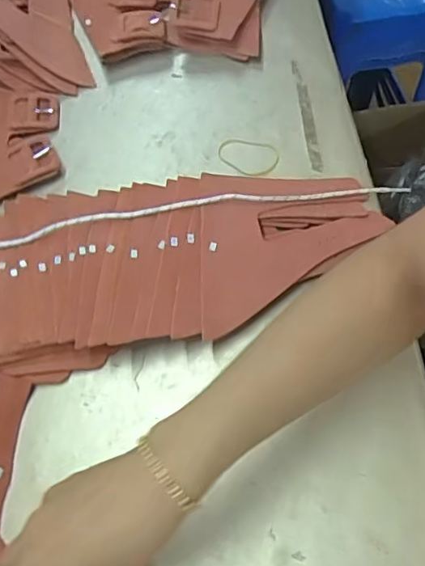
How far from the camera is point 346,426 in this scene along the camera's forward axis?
1.395 ft

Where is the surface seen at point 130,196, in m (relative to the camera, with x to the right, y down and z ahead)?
(-0.076, -0.081, 0.514)

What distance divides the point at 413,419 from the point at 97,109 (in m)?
0.449

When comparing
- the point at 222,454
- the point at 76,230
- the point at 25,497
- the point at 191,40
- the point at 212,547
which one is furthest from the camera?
the point at 191,40

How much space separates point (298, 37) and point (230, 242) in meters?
0.291

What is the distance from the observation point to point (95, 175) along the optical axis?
56.1cm

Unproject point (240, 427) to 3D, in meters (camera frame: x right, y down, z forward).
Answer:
(0.017, 0.086, 0.316)

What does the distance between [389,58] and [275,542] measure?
866 millimetres

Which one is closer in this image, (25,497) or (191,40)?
(25,497)

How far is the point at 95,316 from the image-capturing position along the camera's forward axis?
45.4cm

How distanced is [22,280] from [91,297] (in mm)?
72

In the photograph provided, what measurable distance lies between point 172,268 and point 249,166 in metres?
0.149

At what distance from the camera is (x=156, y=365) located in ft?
1.525

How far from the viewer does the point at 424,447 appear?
411 millimetres

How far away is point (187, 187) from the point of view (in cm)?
50.7

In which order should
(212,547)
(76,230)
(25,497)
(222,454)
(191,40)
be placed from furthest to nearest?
(191,40) > (76,230) > (25,497) > (212,547) > (222,454)

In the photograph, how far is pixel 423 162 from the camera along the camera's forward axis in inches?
33.89

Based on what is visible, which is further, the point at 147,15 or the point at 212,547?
the point at 147,15

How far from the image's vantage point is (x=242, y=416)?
1.042 feet

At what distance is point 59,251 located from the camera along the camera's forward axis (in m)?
0.493

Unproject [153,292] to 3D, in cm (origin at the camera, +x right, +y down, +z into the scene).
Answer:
(-4.9, 0.8, 45.9)

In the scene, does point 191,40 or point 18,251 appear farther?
point 191,40

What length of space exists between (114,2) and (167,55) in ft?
0.319
